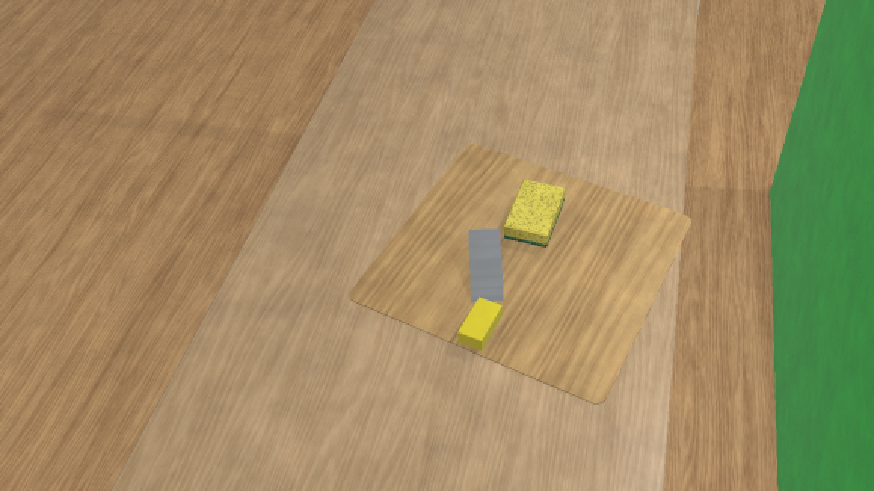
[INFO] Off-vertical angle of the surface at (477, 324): 90 degrees
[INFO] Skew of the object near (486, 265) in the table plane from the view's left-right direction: 90 degrees
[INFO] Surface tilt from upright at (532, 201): 90 degrees
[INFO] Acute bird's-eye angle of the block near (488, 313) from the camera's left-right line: 62 degrees
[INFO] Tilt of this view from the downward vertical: 41 degrees
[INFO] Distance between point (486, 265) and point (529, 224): 3 inches
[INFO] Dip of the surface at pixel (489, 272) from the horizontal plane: 18 degrees
